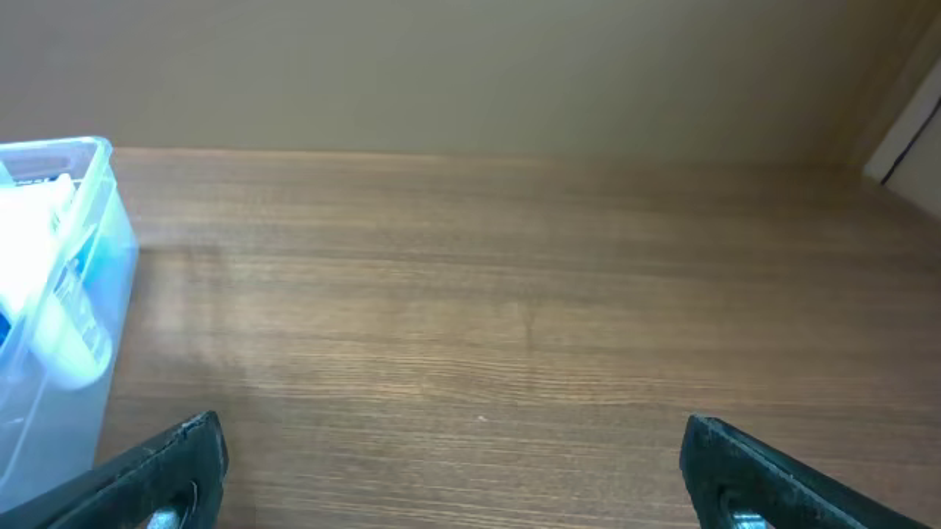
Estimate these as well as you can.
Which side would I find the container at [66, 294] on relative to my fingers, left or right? left
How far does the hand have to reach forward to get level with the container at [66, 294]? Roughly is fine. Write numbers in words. one hundred fifty-six millimetres
